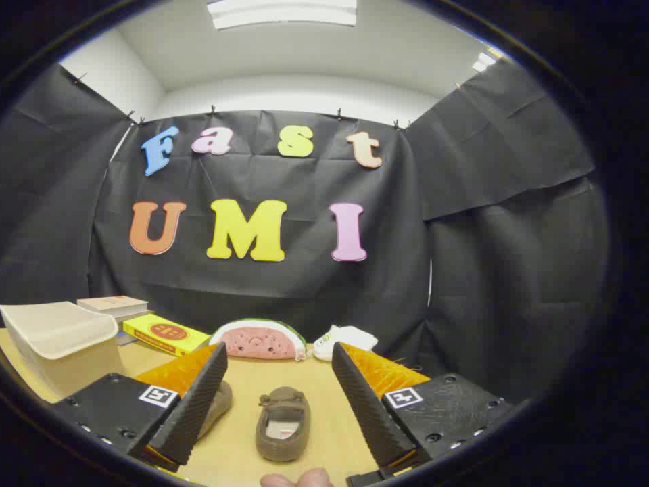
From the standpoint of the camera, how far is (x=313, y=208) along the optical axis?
39.41 inches

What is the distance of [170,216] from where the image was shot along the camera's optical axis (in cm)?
86.8

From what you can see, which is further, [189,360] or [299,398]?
[299,398]

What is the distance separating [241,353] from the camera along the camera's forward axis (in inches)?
20.82

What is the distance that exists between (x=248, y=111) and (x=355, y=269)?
47.60 inches

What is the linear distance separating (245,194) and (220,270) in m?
0.421

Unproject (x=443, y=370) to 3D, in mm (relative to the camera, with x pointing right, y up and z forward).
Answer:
(599, -664, 729)

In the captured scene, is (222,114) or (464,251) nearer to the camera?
(464,251)

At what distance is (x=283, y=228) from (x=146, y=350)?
791 mm

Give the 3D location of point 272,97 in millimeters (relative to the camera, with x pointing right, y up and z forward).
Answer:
(-302, 1159, 1139)

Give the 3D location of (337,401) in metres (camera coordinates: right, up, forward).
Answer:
(0.046, -0.376, 0.337)

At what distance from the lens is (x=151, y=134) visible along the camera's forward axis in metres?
0.881

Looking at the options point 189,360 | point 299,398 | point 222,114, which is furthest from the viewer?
point 222,114

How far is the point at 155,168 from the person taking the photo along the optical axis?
0.872m

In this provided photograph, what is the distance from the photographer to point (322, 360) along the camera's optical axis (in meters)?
0.567

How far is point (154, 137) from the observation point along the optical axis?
0.880m

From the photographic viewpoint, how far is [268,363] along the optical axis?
0.518 meters

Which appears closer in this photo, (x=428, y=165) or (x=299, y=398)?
(x=299, y=398)

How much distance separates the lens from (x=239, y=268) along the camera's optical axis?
892mm

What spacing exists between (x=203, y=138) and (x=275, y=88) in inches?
29.61

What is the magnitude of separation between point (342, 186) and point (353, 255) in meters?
0.390

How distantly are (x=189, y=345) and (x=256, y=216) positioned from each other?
683 mm

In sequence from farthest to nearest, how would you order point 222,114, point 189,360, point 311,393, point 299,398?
point 222,114 → point 311,393 → point 299,398 → point 189,360
